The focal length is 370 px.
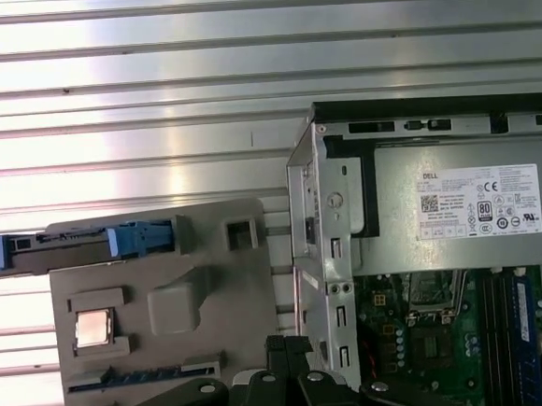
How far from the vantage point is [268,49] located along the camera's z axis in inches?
15.36

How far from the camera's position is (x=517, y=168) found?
229 millimetres

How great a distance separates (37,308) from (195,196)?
19.5 centimetres

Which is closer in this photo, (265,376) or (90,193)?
(265,376)

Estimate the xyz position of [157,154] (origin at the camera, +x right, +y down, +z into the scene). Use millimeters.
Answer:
(-116, -50, 378)

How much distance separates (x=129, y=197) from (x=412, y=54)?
332 millimetres

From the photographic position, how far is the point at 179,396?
10.1 cm

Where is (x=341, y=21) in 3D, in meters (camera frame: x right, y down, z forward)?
(0.075, -0.192, 0.396)

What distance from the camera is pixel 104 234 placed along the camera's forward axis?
0.22 meters

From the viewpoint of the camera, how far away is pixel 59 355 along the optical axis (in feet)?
1.16

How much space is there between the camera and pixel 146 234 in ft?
0.83

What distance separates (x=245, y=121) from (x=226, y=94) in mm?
34

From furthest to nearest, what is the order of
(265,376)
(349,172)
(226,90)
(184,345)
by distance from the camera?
(226,90) > (184,345) > (349,172) > (265,376)

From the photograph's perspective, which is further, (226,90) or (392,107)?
(226,90)

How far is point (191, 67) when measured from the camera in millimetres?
385

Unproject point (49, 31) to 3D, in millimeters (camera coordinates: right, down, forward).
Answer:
(-231, -180, 381)

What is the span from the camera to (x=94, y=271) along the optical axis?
358mm

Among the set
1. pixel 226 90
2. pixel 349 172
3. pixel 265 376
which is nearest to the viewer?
pixel 265 376

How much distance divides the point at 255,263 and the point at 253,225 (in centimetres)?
5.5

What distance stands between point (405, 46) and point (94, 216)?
0.37 meters

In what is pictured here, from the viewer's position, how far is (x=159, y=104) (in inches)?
15.02

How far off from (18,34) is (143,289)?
0.30 metres
